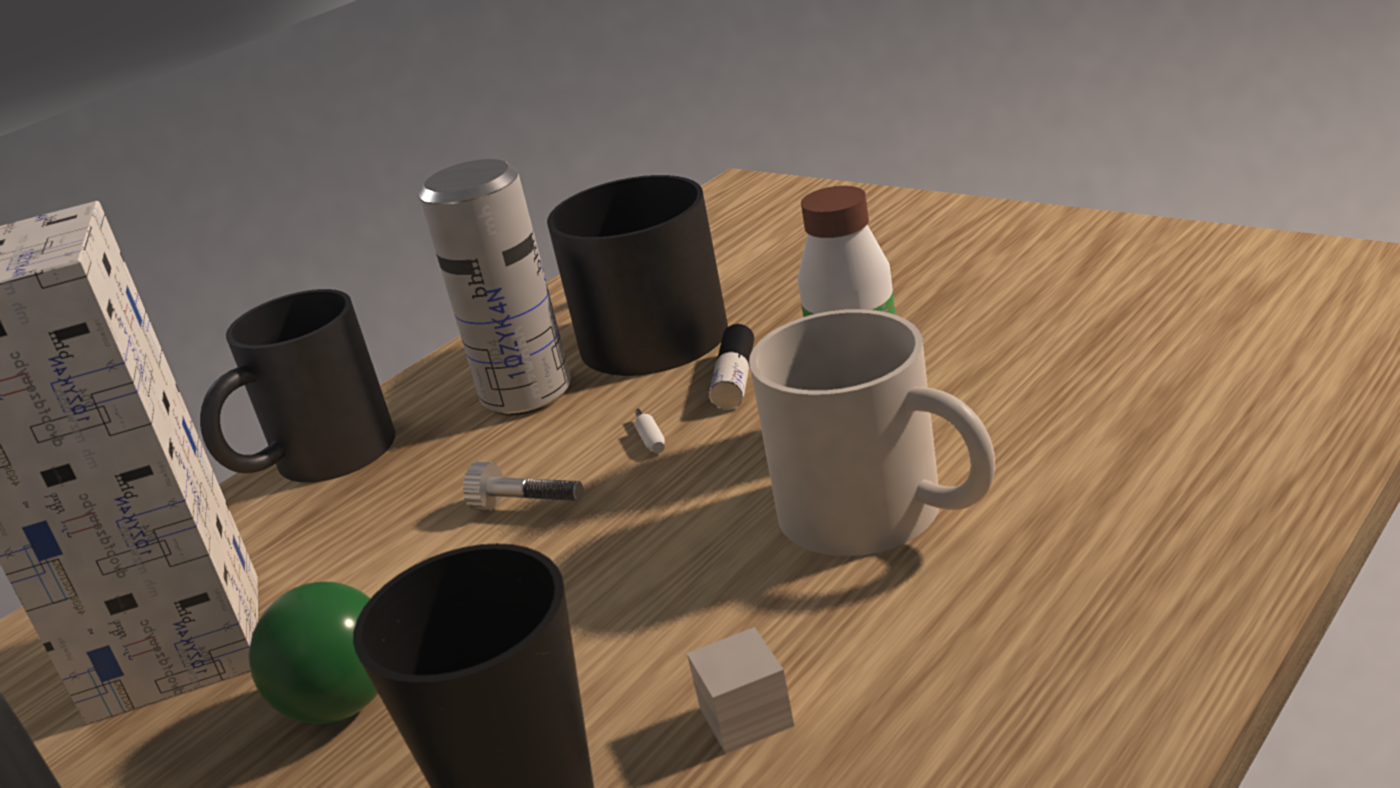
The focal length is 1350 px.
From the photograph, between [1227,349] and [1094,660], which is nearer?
[1094,660]

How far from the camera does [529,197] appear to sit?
3.234 meters

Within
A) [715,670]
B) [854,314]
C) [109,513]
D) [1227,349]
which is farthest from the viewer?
[1227,349]

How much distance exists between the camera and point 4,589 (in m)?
2.107

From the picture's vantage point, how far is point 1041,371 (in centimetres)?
69.4

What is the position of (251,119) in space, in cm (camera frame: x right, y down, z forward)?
(-143.8, -88.0, 433.6)

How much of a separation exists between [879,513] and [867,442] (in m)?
0.036

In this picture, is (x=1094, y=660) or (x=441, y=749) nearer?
(x=441, y=749)

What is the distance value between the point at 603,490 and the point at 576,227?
19.6 centimetres

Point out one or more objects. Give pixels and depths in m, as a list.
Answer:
- battery [732, 367]: 0.719 m
- plug [649, 432]: 0.691 m

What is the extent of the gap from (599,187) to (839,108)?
269.4cm

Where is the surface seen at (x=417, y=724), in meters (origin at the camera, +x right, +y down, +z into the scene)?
(-0.088, 0.103, 0.423)

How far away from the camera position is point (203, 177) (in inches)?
152.22

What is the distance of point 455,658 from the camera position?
18.80 inches

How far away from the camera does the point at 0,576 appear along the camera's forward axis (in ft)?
7.032

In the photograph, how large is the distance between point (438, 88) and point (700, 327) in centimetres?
370.2

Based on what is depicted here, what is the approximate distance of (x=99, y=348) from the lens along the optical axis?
0.514 m

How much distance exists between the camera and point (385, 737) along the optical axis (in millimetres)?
540
